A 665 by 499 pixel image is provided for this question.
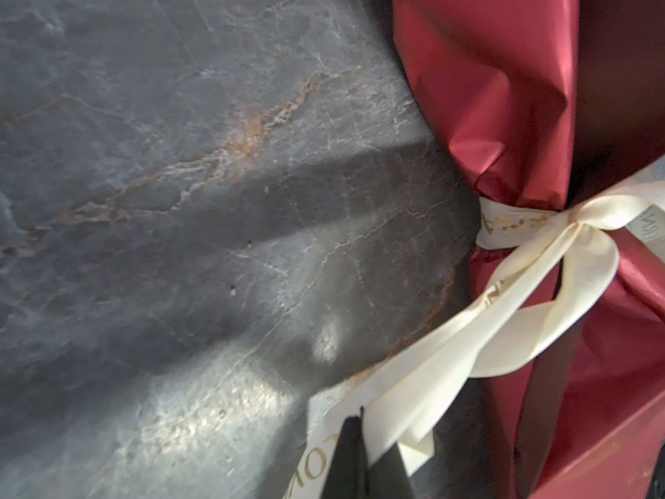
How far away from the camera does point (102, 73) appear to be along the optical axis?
9.8 centimetres

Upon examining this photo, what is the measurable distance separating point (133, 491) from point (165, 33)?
0.13m

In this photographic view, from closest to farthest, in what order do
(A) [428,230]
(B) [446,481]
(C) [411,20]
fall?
1. (C) [411,20]
2. (A) [428,230]
3. (B) [446,481]

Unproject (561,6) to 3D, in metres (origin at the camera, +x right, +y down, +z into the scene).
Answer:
(0.058, -0.058, 0.083)

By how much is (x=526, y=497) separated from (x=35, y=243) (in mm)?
193

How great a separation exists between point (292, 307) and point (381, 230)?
47 mm

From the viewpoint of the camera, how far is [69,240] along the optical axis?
10.1cm

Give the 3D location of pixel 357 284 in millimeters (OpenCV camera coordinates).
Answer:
(11, 13, 147)

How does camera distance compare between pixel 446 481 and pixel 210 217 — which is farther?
pixel 446 481

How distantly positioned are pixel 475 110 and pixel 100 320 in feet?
0.44

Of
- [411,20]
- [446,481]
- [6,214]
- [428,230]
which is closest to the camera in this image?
[6,214]

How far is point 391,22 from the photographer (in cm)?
13.8

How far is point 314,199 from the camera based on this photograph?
13.3cm

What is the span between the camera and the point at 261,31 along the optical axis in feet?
0.38

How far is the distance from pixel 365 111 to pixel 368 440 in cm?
10.8

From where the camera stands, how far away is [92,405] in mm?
108

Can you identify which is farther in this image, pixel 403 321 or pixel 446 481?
pixel 446 481

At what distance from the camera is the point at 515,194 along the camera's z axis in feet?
0.42

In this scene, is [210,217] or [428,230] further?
[428,230]

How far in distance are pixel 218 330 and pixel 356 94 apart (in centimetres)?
9.5

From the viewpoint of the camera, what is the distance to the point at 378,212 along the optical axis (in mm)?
147

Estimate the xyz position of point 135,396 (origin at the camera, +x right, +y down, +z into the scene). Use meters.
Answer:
(-0.059, 0.041, 0.113)

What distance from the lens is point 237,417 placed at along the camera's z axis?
130 millimetres
